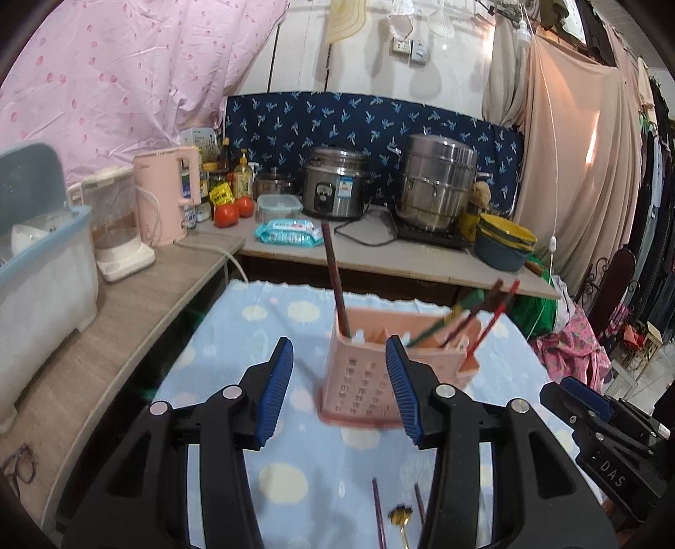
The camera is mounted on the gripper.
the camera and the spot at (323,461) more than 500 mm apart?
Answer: No.
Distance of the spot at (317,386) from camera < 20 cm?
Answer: No.
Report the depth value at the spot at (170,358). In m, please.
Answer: Approximately 0.35 m.
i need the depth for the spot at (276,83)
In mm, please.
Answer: Roughly 1008 mm from the viewpoint.
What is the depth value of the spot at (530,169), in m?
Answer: Roughly 0.88 m.
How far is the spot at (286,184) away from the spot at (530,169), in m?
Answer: The distance is about 1.12 m.
